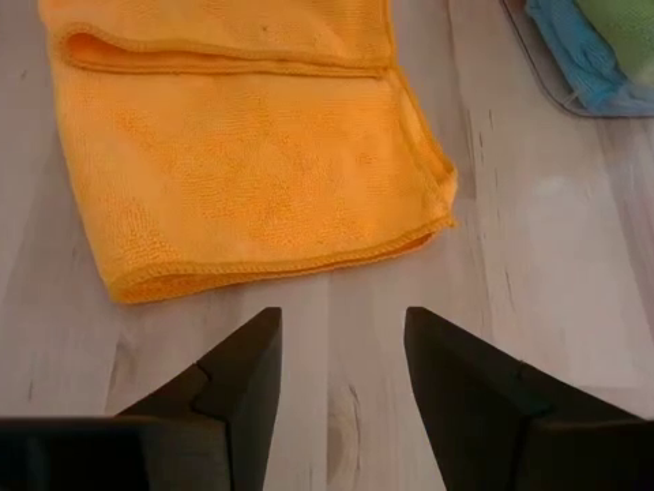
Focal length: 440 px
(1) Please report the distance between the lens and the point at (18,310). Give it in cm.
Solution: Approx. 17.0 centimetres.
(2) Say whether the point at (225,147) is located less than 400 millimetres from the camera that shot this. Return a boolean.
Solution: True
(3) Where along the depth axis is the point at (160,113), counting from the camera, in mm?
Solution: Approx. 219 millimetres.
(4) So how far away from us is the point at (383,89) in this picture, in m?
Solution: Approx. 0.270 metres.
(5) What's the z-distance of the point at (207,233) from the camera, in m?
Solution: Approx. 0.199 metres.
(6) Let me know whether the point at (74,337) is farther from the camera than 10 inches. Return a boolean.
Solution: False
